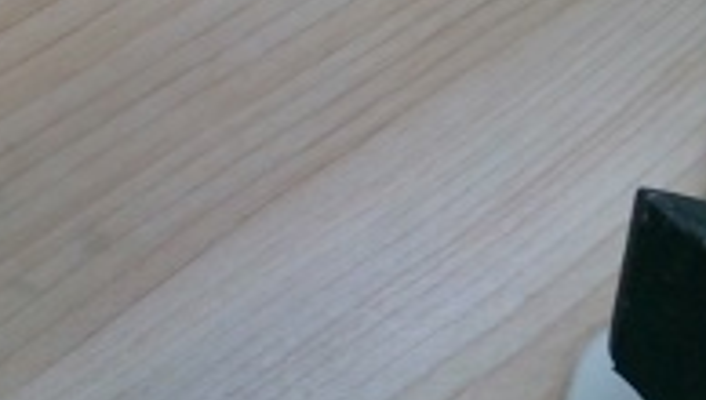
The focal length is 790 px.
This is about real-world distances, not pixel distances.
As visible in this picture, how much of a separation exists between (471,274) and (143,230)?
6.3 centimetres

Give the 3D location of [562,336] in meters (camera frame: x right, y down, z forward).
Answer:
(0.035, 0.024, 0.149)

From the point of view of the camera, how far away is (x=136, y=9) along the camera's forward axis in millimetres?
178

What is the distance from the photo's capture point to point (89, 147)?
0.16 metres

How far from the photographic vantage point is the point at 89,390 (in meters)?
0.14

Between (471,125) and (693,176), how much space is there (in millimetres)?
42

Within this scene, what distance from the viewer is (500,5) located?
0.604 feet

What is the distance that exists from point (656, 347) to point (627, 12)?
10.7cm

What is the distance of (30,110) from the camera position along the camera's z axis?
0.535ft

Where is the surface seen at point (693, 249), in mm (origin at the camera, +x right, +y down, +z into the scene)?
(34, 5, 90)

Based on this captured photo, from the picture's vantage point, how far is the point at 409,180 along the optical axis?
0.16 meters

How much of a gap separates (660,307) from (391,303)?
6.0 cm

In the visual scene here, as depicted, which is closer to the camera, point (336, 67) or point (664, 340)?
point (664, 340)

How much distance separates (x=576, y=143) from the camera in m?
0.17

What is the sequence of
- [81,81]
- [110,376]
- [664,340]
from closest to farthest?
[664,340] → [110,376] → [81,81]

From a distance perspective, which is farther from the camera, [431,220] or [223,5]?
[223,5]

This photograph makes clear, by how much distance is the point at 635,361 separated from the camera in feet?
0.34

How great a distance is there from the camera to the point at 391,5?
18.2cm

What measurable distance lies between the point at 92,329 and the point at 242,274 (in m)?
0.03

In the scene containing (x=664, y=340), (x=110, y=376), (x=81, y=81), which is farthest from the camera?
(x=81, y=81)

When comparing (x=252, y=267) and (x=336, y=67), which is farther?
(x=336, y=67)

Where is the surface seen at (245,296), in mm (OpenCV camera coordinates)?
(-20, 18, 147)

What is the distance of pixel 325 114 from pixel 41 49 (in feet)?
0.22
